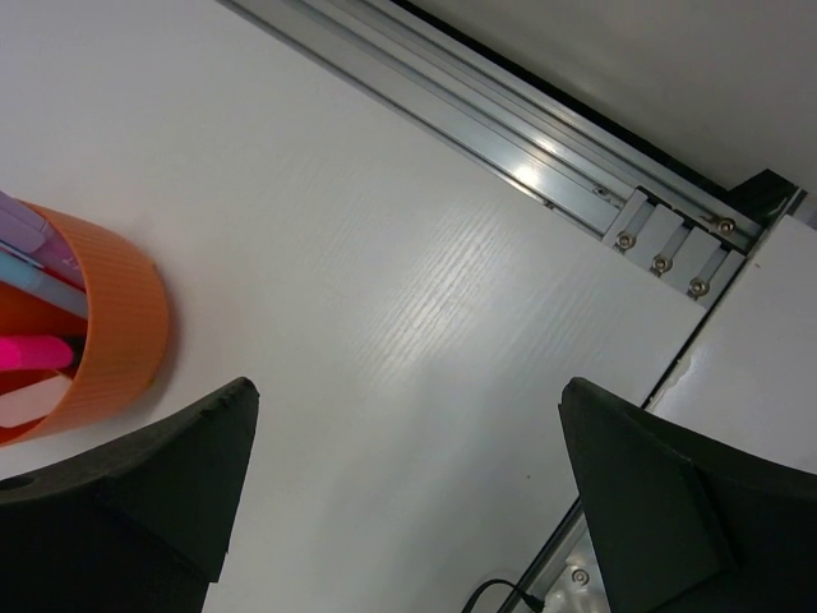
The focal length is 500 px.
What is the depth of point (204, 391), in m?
0.37
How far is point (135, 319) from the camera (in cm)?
31.4
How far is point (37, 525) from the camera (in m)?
0.06
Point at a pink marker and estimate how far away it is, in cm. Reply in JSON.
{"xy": [31, 350], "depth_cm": 24.5}
